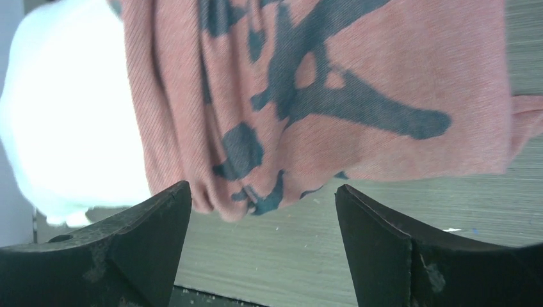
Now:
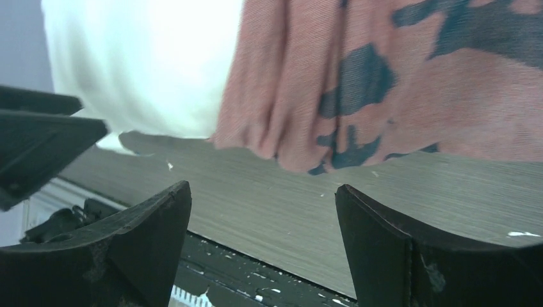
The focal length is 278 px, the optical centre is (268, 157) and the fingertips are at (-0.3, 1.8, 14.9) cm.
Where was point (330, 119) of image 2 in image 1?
[233, 181]
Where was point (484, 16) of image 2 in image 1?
[312, 93]
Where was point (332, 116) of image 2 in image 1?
[234, 179]
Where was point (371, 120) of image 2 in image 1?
[260, 179]
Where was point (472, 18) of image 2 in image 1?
[304, 95]
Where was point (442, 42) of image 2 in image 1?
[290, 114]
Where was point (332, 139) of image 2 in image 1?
[244, 194]
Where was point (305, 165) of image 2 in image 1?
[231, 217]
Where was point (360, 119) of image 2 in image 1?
[251, 179]
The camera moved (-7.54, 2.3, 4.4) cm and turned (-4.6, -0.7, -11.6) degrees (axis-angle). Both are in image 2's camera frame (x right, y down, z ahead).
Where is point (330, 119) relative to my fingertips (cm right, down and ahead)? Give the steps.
Same point in image 1: (233, 181)
Lens distortion: small
Without the rotation = (233, 181) rotated by (4.6, 0.7, 11.6) degrees = (235, 152)
Parallax in x = 235 - 330 = -95 px
Pixels from centre = 235 - 268 = -33 px
Depth = (focal length · move right - pixels from centre · move ahead) / parallax = (278 · (-7.54) - (-33) · 4.4) / (-95) = (-2096.12 - (-145.2)) / (-95) = -1950.92 / (-95) = 20.5 cm
Right of the camera = (x - centre x) · depth / focal length = (330 - 268) · 20.5 / 278 = 4.6 cm
Down from the camera = (y - centre y) · depth / focal length = (119 - 157) · 20.5 / 278 = -2.8 cm
Offset = (right, down, depth) - fingertips = (4.6, -2.8, 20.5) - (-0.3, 1.8, 14.9) = (4.9, -4.6, 5.6) cm
Between the fingers? no
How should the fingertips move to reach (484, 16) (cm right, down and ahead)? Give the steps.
Same point in image 1: (312, 93)
Lens distortion: small
Without the rotation = (312, 93) rotated by (4.6, 0.7, 11.6) degrees = (331, 80)
Parallax in x = 331 - 484 = -153 px
Pixels from centre = 331 - 268 = 63 px
Depth = (focal length · move right - pixels from centre · move ahead) / parallax = (278 · (-7.54) - 63 · 4.4) / (-153) = (-2096.12 - 277.2) / (-153) = -2373.32 / (-153) = 15.5 cm
Right of the camera ≈ 12.2 cm
Down from the camera ≈ -7.9 cm
Offset = (right, down, depth) - fingertips = (12.2, -7.9, 15.5) - (-0.3, 1.8, 14.9) = (12.5, -9.7, 0.6) cm
Between the fingers? no
